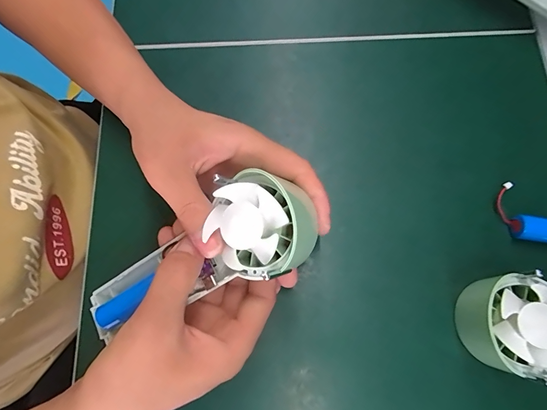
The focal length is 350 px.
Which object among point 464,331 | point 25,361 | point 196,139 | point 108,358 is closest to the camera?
point 108,358

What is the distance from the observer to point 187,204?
20.0cm

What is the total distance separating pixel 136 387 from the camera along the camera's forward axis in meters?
0.175

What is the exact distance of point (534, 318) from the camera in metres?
0.208

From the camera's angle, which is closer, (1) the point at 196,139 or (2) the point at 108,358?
(2) the point at 108,358

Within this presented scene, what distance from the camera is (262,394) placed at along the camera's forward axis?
0.733 m

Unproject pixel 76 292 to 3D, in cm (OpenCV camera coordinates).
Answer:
(-16.4, 7.3, 28.8)

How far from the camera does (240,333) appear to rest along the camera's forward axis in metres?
0.209

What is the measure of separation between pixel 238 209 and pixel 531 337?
7.46 inches

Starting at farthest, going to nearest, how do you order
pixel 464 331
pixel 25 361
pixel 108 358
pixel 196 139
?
pixel 25 361
pixel 464 331
pixel 196 139
pixel 108 358

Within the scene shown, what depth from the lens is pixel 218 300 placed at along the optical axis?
0.241 m

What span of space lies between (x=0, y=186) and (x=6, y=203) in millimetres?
14

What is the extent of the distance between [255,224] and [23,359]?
258 millimetres

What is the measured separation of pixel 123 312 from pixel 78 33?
20.6cm

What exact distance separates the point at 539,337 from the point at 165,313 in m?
0.217

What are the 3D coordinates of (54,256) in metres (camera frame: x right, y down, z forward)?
(-0.159, 0.037, 0.252)

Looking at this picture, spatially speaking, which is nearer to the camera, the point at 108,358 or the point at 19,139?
the point at 108,358

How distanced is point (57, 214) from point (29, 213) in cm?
2.8

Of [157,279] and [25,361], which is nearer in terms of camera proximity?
[157,279]

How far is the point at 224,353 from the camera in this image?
0.196 metres

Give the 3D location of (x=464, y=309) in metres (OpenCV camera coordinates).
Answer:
(0.137, 0.075, 0.248)

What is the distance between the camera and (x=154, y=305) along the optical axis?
0.598ft

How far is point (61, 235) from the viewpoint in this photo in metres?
0.265
